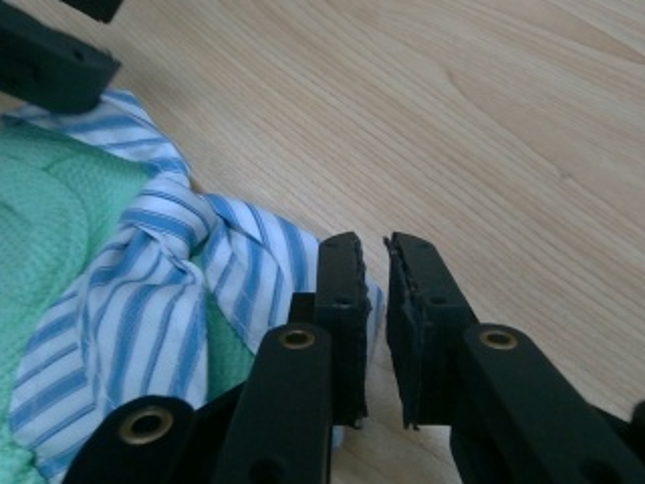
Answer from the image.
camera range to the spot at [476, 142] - 149 millimetres
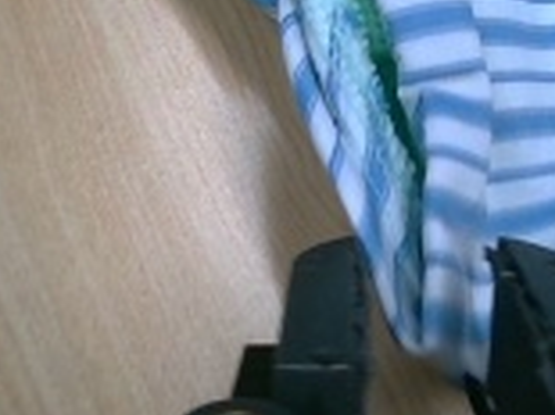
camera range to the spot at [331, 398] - 72 millimetres
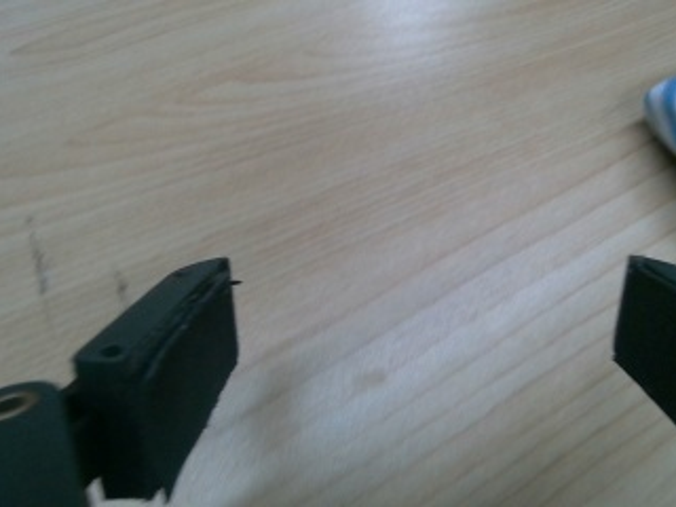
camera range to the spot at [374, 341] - 132 millimetres
